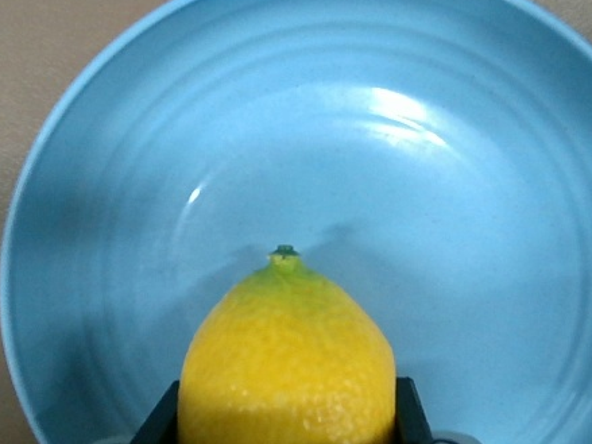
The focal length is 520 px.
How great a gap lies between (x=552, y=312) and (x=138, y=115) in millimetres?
144

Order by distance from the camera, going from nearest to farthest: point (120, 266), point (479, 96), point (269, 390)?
1. point (269, 390)
2. point (479, 96)
3. point (120, 266)

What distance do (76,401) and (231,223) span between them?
3.02 inches

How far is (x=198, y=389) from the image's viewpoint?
0.128 metres

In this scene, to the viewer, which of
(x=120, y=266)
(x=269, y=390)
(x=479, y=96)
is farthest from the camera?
(x=120, y=266)

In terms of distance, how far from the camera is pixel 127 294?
0.573 feet

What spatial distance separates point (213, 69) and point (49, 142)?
52 millimetres

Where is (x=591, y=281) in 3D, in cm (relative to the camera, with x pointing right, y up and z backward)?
(9.2, -1.9, -15.8)

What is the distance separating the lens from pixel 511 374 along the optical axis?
6.67 inches

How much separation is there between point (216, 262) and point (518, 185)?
0.326 feet

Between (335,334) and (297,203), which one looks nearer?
(335,334)

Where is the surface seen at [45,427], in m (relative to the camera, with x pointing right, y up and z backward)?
(-0.079, -0.065, -0.170)

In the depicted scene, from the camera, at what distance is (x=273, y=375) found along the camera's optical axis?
122 mm

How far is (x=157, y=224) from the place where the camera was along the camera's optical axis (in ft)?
0.560

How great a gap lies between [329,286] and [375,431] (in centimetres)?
3.9

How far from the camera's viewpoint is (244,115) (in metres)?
0.162

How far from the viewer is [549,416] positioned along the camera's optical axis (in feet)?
0.548

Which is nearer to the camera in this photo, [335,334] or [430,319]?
[335,334]

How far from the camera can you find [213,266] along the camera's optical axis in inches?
6.83

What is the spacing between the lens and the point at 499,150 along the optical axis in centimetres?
15.6

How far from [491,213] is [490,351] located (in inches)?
1.81

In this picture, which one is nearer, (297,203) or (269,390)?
(269,390)

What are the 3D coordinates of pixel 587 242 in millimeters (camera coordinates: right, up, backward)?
(90, -6, -155)
